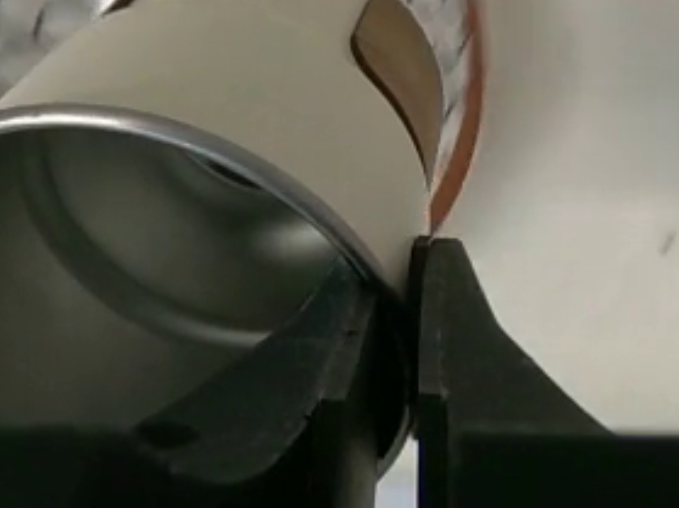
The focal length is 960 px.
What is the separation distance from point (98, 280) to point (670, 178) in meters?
0.204

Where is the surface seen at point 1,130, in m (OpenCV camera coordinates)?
(-0.042, -0.016, 0.123)

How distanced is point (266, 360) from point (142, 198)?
0.087 metres

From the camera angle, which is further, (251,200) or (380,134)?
(251,200)

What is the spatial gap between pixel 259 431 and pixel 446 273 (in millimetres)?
51

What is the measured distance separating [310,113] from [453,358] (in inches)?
1.89

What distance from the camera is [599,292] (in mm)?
331

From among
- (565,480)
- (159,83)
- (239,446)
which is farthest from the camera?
(159,83)

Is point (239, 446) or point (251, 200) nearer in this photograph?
point (239, 446)

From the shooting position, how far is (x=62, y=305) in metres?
0.169

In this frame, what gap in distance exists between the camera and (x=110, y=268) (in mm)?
176

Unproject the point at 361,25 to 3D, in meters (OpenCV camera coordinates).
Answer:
(0.004, -0.039, 0.159)

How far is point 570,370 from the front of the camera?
0.344m

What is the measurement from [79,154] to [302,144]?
6.1 cm

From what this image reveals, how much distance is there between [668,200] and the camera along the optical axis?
31.1 centimetres

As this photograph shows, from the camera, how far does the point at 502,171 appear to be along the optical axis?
33.0cm

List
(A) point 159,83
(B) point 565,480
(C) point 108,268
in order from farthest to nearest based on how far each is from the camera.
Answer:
(C) point 108,268
(A) point 159,83
(B) point 565,480

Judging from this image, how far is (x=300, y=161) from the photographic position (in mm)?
122

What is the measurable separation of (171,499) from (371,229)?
83 mm

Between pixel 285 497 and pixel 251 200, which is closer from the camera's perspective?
pixel 285 497

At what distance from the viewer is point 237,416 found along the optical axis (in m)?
0.083

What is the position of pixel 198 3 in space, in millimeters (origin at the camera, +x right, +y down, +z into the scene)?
(-22, -38, 146)

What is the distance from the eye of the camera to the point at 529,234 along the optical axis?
0.334 metres
